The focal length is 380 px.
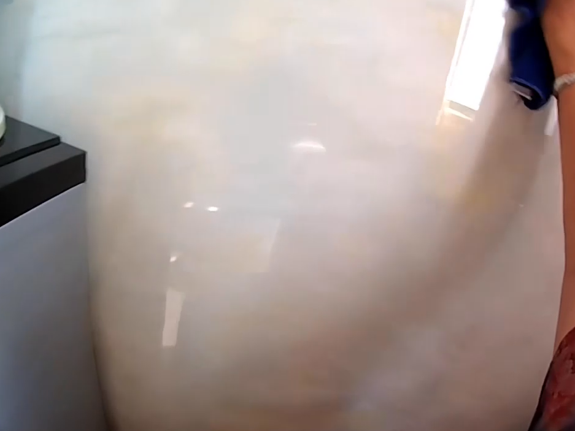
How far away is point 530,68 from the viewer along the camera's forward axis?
0.291m

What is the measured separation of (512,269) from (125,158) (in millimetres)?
505

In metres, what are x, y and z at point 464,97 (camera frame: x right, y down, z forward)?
(0.181, -0.118, 0.345)

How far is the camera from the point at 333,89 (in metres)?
0.361

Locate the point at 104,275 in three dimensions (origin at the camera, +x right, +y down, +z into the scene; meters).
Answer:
(-0.264, 0.093, 0.500)

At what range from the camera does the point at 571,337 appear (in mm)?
188

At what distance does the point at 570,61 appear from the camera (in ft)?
0.841

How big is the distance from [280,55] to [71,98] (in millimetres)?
270

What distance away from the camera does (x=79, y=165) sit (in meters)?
0.375

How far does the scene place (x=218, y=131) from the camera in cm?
39.9

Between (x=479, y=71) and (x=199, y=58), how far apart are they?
296 mm

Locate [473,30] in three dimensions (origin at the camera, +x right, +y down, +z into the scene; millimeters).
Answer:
(189, -184, 317)

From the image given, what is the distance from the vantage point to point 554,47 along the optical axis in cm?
26.4

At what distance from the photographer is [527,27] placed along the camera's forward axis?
0.281 meters

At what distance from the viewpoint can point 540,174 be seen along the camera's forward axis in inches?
14.65
